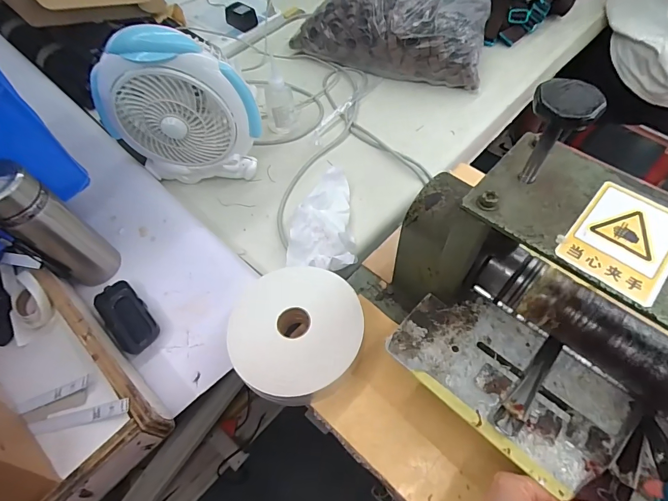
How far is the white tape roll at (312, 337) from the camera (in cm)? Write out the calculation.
Opposite edges: (295, 266), (295, 405)
True size ≈ 17.5 cm
Apparent size = 405 - 266 = 139 px
Focal length ≈ 380 px
Distance from the camera = focal length · true size / apparent size = 380 · 17.5 / 139 = 47.8 cm
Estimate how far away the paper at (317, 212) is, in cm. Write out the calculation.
Opposite edges: (331, 167), (331, 271)
True size ≈ 17.6 cm
Apparent size = 271 - 167 = 104 px
Distance from the camera = focal length · true size / apparent size = 380 · 17.6 / 104 = 64.3 cm
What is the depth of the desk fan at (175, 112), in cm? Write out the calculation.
Opposite edges: (93, 105), (257, 106)
True size ≈ 27.4 cm
Apparent size = √((257 - 93)² + (106 - 105)²) = 164 px
Distance from the camera = focal length · true size / apparent size = 380 · 27.4 / 164 = 63.5 cm
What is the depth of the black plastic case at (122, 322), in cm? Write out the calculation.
Opposite edges: (106, 286), (146, 348)
True size ≈ 10.1 cm
Apparent size = √((146 - 106)² + (348 - 286)²) = 74 px
Distance from the camera = focal length · true size / apparent size = 380 · 10.1 / 74 = 51.9 cm
